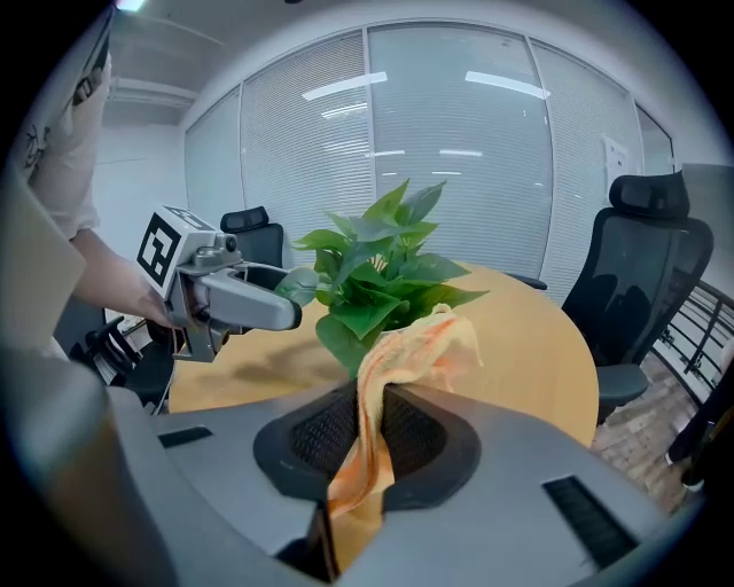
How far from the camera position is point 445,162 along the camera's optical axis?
0.786 metres

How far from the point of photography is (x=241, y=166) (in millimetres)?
1039

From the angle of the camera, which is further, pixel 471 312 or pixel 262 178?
pixel 262 178

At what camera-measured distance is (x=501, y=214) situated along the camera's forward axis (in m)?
0.816

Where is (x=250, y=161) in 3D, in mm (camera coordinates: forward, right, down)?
(1006, -930, -1028)

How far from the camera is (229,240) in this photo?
17.8 centimetres

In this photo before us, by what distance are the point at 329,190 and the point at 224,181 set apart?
1104 mm

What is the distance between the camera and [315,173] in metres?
0.965

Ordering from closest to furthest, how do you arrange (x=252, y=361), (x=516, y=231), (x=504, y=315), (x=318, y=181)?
(x=252, y=361) < (x=504, y=315) < (x=516, y=231) < (x=318, y=181)

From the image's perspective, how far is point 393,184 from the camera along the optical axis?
2.955ft

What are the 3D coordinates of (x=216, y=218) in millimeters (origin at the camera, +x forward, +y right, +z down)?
(1288, -1492, -720)

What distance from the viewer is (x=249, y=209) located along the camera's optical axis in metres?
1.077

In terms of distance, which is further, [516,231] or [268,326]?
[516,231]

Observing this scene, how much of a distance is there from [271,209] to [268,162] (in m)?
0.357

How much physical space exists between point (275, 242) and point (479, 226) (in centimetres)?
133.4

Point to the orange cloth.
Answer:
[405,351]

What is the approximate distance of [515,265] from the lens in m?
0.897

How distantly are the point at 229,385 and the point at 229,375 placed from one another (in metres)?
0.023
